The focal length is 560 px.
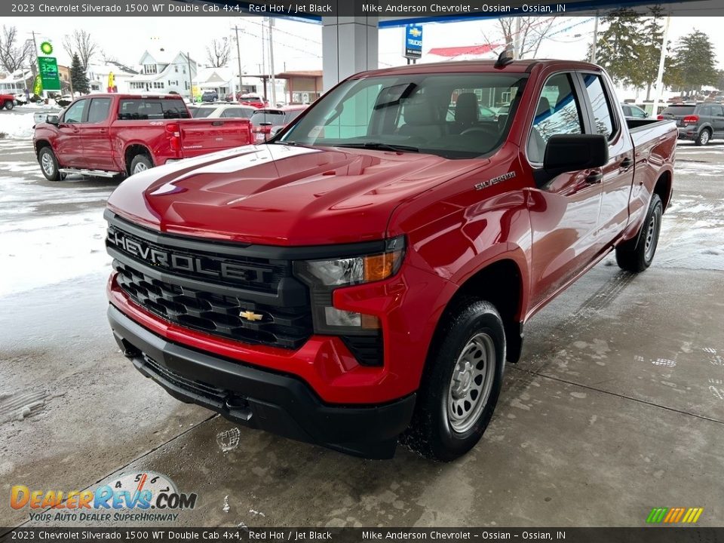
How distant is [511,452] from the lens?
9.03ft

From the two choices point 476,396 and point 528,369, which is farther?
point 528,369

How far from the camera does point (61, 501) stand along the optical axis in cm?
247

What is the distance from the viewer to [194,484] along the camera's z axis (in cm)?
255

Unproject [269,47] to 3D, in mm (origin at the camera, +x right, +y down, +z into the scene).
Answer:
(-6232, -15134, 37438)

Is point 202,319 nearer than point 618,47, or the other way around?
point 202,319

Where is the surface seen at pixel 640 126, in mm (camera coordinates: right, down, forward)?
(2630, -1370, 5238)

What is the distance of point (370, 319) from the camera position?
203cm

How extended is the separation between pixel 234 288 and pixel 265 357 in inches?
11.4

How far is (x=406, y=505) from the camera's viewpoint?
2406mm

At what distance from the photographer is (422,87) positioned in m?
3.49

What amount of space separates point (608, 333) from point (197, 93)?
74.8m

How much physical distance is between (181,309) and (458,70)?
88.8 inches

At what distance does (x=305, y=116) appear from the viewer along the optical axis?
12.8ft

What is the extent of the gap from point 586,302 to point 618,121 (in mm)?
1563

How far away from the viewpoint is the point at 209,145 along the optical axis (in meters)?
10.2

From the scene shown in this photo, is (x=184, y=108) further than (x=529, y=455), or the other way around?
(x=184, y=108)

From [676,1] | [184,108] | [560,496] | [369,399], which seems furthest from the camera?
[184,108]

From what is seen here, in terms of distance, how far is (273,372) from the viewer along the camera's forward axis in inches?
82.6

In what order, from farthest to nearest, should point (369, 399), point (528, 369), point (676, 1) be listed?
point (676, 1) > point (528, 369) > point (369, 399)

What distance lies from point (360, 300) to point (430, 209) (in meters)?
0.48

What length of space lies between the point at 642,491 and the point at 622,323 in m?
2.14

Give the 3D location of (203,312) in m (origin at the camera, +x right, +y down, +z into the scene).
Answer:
(-0.65, 0.17, 2.27)
